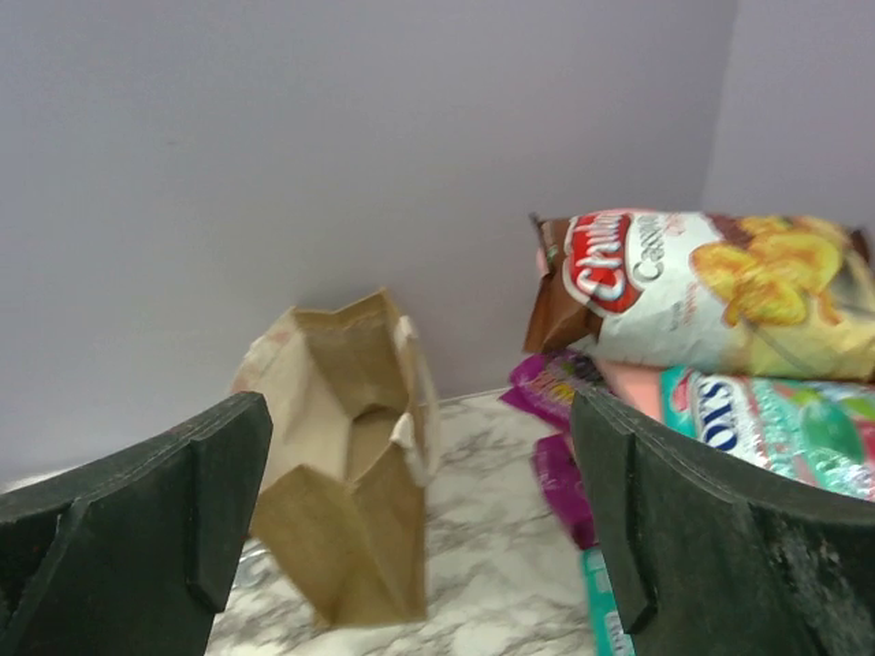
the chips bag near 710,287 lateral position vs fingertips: right: 19.0 centimeters
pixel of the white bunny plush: white bunny plush not found
